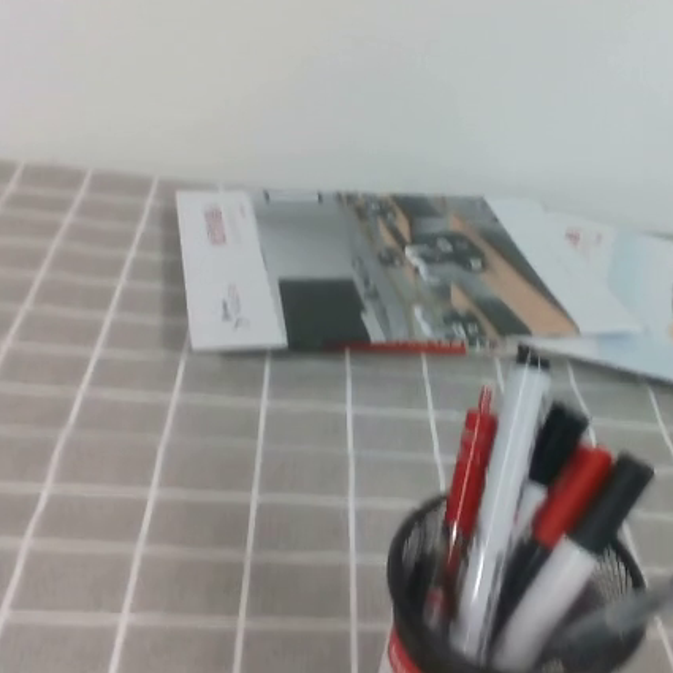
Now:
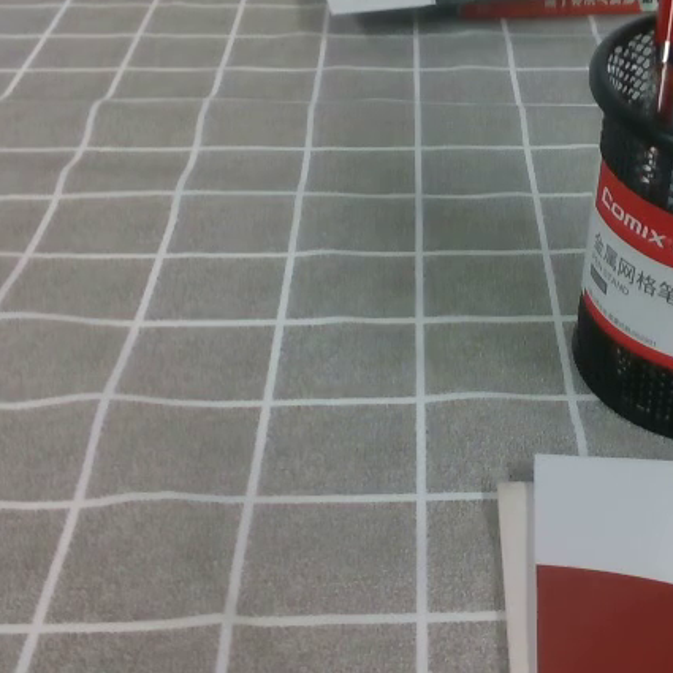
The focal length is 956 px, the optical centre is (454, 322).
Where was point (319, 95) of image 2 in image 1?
[170, 429]
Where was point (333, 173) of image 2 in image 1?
[172, 525]
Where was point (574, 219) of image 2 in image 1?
[382, 589]
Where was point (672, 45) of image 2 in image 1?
[458, 527]
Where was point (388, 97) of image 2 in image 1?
[234, 436]
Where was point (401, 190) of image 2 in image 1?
[233, 548]
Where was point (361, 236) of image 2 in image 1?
[191, 601]
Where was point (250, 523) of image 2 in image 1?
out of view
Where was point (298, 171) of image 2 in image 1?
[140, 522]
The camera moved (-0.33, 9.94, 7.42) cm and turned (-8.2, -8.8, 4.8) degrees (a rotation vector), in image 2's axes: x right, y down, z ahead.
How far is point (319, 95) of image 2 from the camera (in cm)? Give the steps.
Same point in image 1: (170, 429)
Lens distortion: small
Corrected for the turn = (170, 429) rotated by (8.2, 8.8, -4.8) degrees = (329, 307)
Shift in y = 307 - 95 = 212 px
Pixels from centre = 307 - 322 = -15 px
Depth = (focal length * move down - pixels from centre * move ahead) / shift = (956 * 9.94 - (-15) * 7.42) / 212 = (9502.64 - (-111.3)) / 212 = 9613.94 / 212 = 45.3 cm
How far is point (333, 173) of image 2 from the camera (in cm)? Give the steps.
Same point in image 1: (172, 525)
Lens distortion: small
Corrected for the turn = (172, 525) rotated by (8.2, 8.8, -4.8) degrees = (341, 397)
Shift in y = 397 - 173 = 224 px
Pixels from centre = 397 - 322 = 75 px
Depth = (focal length * move down - pixels from centre * move ahead) / shift = (956 * 9.94 - 75 * 7.42) / 224 = (9502.64 - 556.5) / 224 = 8946.14 / 224 = 39.9 cm
